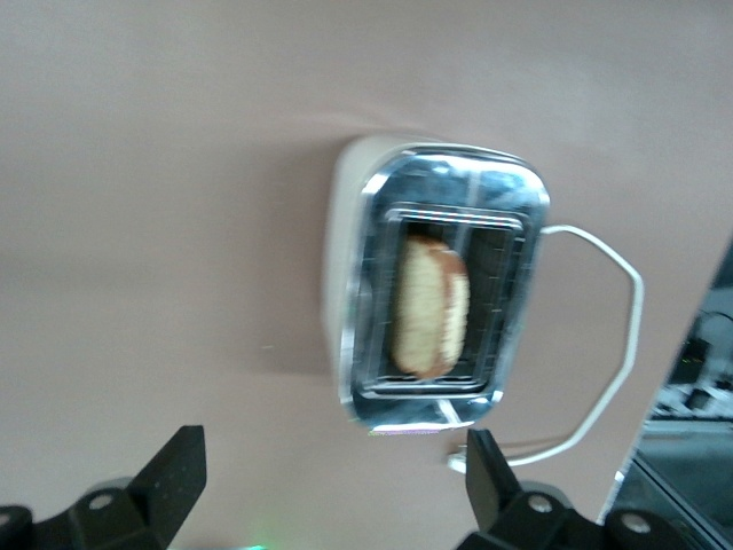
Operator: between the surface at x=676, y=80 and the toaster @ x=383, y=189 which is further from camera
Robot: The surface at x=676, y=80.
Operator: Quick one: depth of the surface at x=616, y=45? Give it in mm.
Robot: Roughly 492mm.
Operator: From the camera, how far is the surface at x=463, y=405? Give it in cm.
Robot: Roughly 39.7cm.
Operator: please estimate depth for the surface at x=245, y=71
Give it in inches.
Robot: Roughly 17.0in.
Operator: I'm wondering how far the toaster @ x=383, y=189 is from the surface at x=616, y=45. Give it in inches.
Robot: Roughly 14.8in.
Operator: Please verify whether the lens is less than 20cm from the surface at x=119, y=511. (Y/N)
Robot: Y.
